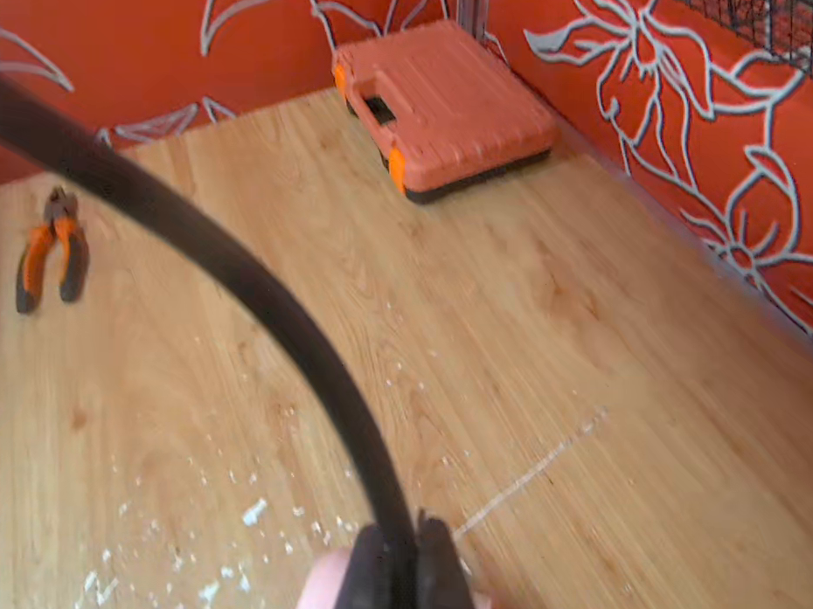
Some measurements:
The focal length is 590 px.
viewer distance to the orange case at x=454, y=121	67 centimetres
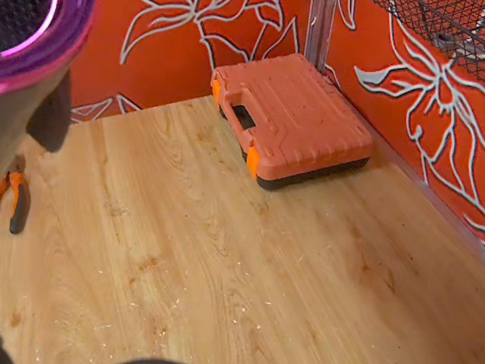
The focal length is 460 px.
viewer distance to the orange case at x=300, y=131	71 centimetres
